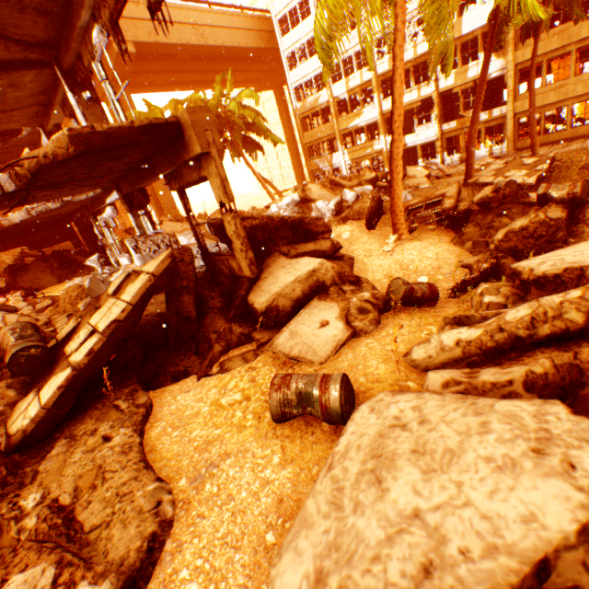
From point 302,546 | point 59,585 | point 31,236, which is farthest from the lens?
point 31,236

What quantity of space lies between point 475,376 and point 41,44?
10.4m

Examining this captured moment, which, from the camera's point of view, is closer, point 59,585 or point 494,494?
point 494,494

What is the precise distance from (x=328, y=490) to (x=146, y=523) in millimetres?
1707

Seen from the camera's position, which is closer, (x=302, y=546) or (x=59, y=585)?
(x=302, y=546)

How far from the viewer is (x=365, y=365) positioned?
395 centimetres

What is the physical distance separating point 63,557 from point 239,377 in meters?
2.61

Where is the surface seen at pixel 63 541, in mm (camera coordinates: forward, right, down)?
(2539, -1988, 2130)

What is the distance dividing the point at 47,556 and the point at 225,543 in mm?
1370

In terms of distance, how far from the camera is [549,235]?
243 inches

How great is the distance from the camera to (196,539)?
242cm

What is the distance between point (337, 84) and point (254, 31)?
470 inches

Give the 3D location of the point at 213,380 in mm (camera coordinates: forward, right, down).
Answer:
(4852, -1327, 1418)

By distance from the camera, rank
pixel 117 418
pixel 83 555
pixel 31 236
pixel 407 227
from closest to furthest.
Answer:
pixel 83 555, pixel 117 418, pixel 407 227, pixel 31 236

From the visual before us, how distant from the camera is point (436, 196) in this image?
33.1 ft

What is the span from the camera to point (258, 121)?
26.0 meters

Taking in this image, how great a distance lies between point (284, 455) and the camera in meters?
2.96

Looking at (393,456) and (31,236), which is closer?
(393,456)

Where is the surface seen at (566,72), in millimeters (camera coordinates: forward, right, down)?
(29922, 27631, -22582)

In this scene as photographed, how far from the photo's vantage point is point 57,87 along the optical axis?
26.7 ft

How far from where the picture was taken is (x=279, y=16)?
29734 millimetres

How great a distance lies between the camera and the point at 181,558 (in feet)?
7.64

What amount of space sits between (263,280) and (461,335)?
3943 millimetres
